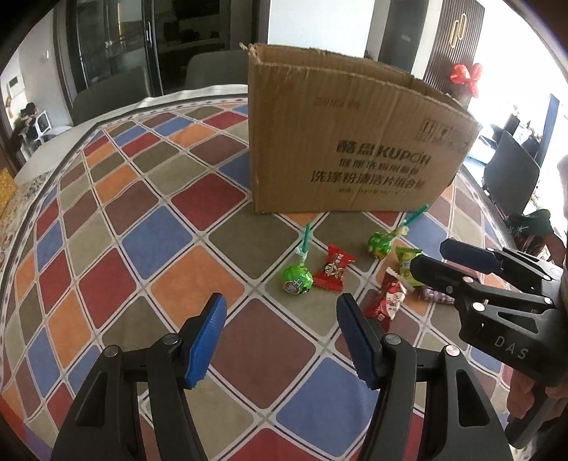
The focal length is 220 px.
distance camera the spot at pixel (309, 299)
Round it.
7 in

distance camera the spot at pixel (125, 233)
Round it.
8 in

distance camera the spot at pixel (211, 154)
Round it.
11 in

